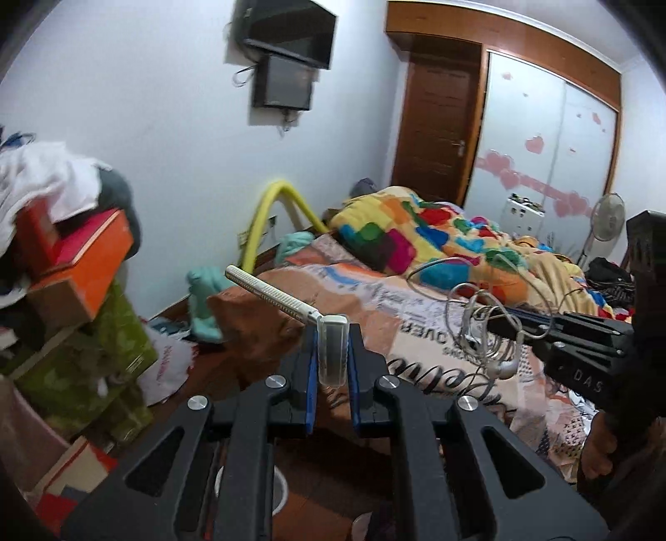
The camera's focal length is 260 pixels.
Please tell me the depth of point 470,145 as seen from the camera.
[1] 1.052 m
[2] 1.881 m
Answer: [2]
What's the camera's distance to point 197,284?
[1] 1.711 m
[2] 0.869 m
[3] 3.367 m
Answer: [2]
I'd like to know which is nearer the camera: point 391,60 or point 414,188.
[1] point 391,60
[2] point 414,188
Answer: [1]
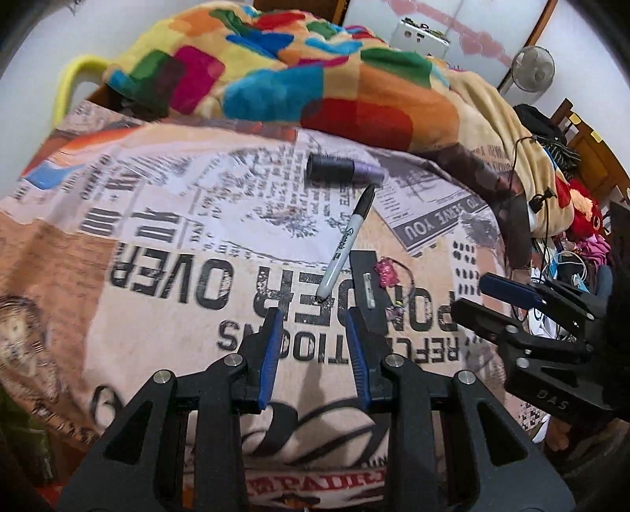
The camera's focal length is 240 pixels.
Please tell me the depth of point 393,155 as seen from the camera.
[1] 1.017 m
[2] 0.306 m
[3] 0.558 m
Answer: [2]
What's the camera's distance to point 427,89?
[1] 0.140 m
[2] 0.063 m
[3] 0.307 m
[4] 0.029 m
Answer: [3]
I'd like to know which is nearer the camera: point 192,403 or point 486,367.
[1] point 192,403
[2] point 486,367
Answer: [1]
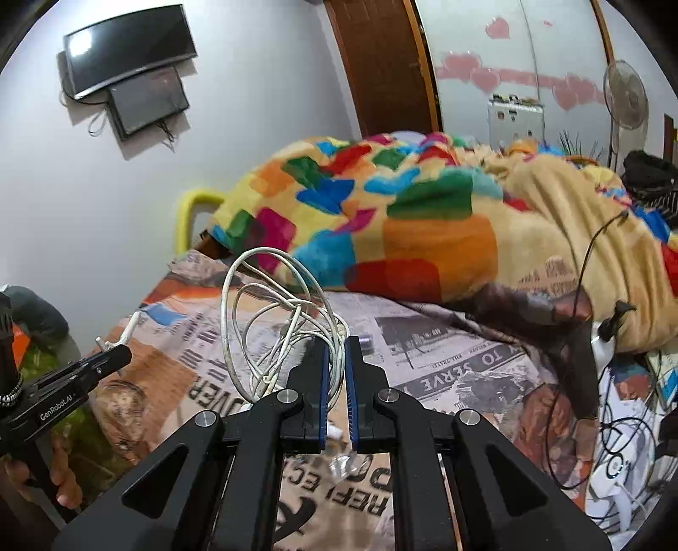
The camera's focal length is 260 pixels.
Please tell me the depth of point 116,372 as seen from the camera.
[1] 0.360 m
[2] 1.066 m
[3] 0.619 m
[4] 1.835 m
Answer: [1]
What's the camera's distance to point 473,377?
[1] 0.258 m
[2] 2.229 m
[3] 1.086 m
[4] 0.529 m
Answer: [1]
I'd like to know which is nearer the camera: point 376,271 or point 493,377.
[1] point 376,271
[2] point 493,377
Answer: [2]
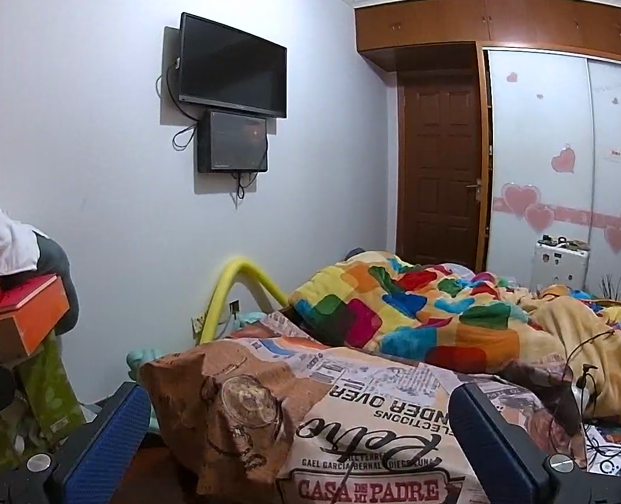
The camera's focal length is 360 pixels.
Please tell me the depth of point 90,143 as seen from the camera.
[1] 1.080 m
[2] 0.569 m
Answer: [1]
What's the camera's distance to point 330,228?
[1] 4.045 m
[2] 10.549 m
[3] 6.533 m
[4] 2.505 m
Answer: [4]
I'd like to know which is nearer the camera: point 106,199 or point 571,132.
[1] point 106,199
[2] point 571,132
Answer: [1]
